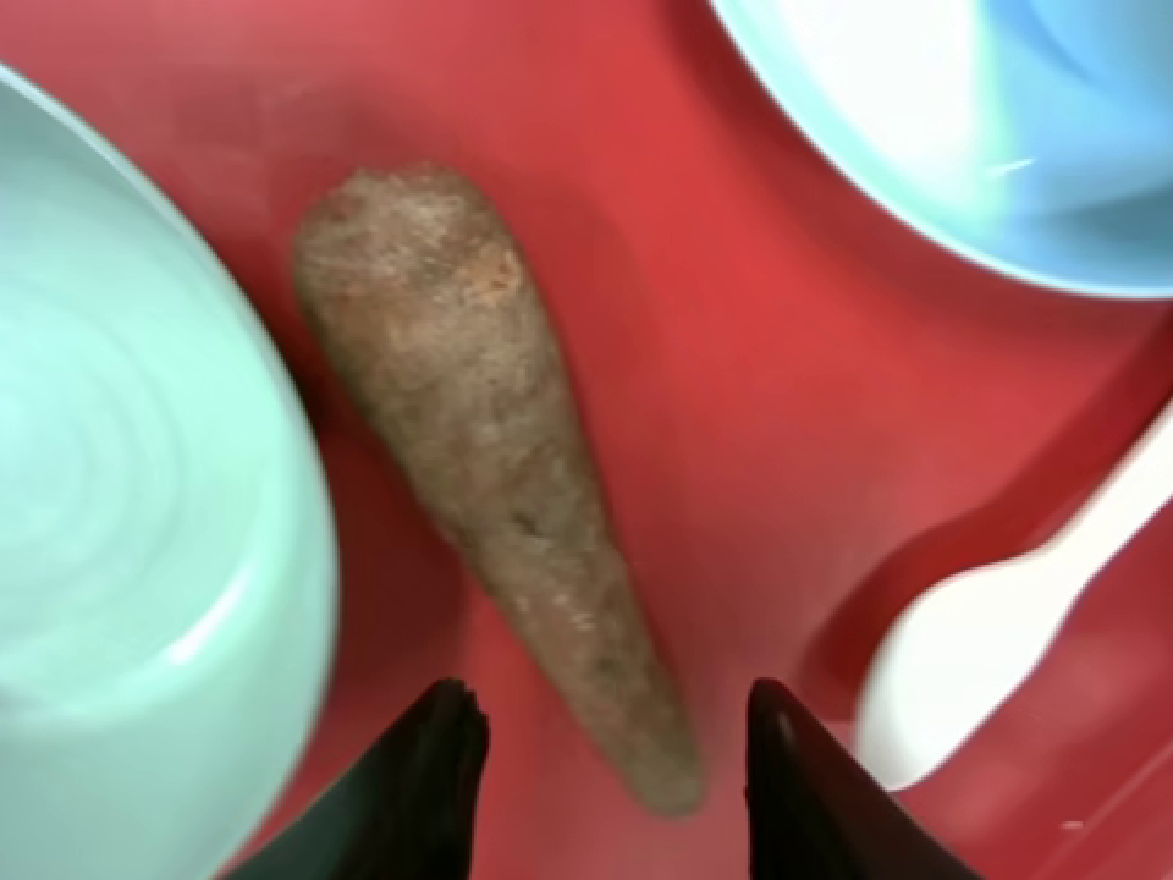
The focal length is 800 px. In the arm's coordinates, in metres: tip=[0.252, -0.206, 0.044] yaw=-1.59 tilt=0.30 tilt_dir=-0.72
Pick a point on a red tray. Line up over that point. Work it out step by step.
Red tray: at (812, 441)
Going straight down, the gripper lands at: (565, 606)
Gap right in the image ≈ 0.051 m
Gap up in the image ≈ 0.021 m
Image right, in the arm's axes = (cos(yaw), sin(yaw)) = (cos(-1.59), sin(-1.59)) = (-0.019, -1.000)
Image up, in the arm's axes = (-sin(yaw), cos(yaw)) = (1.000, -0.019)
Move = gap right × image right + gap up × image up = 0.051 × (-0.019, -1.000) + 0.021 × (1.000, -0.019) = (0.020, -0.051) m
Goal = tip + move = (0.252, -0.206) + (0.020, -0.051) = (0.272, -0.257) m
Distance to move = √(0.020² + (-0.051)²) = 0.055 m
Lined up to begin with (within 0.02 m)? 0.055 ≥ 0.02, so no
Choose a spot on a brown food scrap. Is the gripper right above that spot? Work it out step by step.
Brown food scrap: at (482, 465)
Going straight down, the gripper lands at: (565, 606)
Gap right in the image ≈ -0.012 m
Gap up in the image ≈ 0.026 m
Image right, in the arm's axes = (cos(yaw), sin(yaw)) = (cos(-1.59), sin(-1.59)) = (-0.019, -1.000)
Image up, in the arm's axes = (-sin(yaw), cos(yaw)) = (1.000, -0.019)
Move = gap right × image right + gap up × image up = -0.012 × (-0.019, -1.000) + 0.026 × (1.000, -0.019) = (0.026, 0.012) m
Goal = tip + move = (0.252, -0.206) + (0.026, 0.012) = (0.278, -0.194) m
Distance to move = √(0.026² + 0.012²) = 0.029 m
Lined up (within 0.02 m)? 0.029 ≥ 0.02, so no
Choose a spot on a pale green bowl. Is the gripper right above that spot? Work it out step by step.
Pale green bowl: at (30, 490)
Going straight down, the gripper lands at: (565, 606)
Gap right in the image ≈ -0.085 m
Gap up in the image ≈ 0.017 m
Image right, in the arm's axes = (cos(yaw), sin(yaw)) = (cos(-1.59), sin(-1.59)) = (-0.019, -1.000)
Image up, in the arm's axes = (-sin(yaw), cos(yaw)) = (1.000, -0.019)
Move = gap right × image right + gap up × image up = -0.085 × (-0.019, -1.000) + 0.017 × (1.000, -0.019) = (0.019, 0.085) m
Goal = tip + move = (0.252, -0.206) + (0.019, 0.085) = (0.271, -0.121) m
Distance to move = √(0.019² + 0.085²) = 0.087 m
Lined up (within 0.02 m)? 0.087 ≥ 0.02, so no
